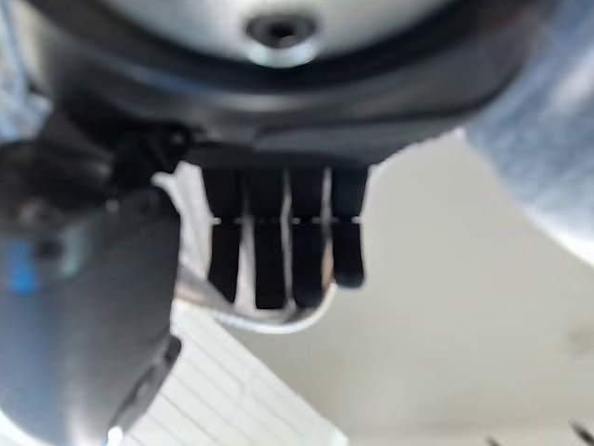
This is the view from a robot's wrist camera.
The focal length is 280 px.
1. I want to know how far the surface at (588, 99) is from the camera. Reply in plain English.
From the viewpoint of this photo, the surface at (588, 99) is 8.1 centimetres away.
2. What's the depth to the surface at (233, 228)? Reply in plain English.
The surface at (233, 228) appears at a camera distance of 11.5 centimetres.
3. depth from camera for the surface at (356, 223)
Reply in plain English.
The surface at (356, 223) sits 13.0 centimetres from the camera.
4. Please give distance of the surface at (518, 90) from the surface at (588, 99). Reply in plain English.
Measured in 3D, the distance from the surface at (518, 90) to the surface at (588, 99) is 1.9 centimetres.
